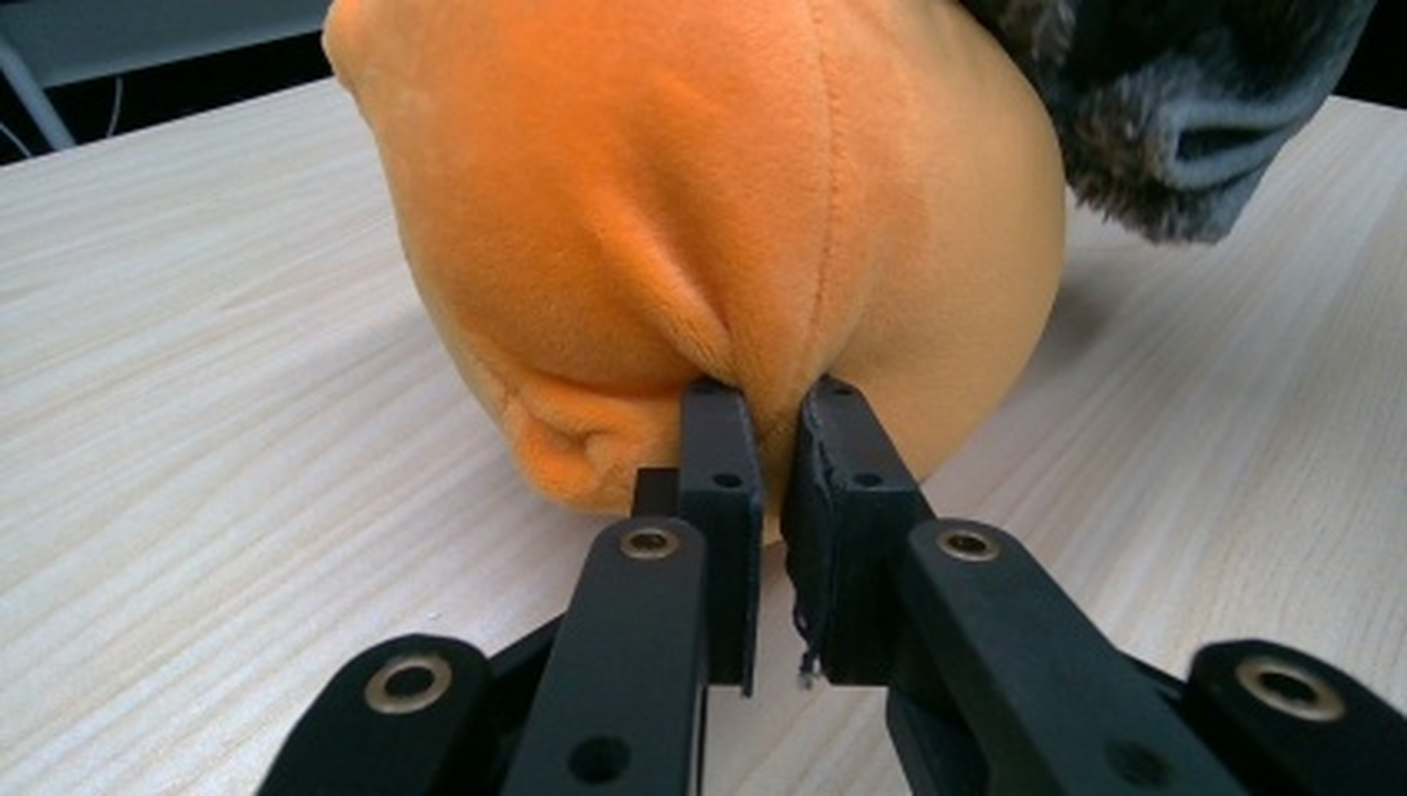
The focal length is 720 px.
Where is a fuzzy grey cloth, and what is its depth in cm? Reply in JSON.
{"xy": [1186, 84], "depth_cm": 12.7}
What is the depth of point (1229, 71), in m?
0.129
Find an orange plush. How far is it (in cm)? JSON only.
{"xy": [731, 190], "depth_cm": 9.9}
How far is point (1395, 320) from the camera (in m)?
0.208
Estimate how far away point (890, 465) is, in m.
0.079
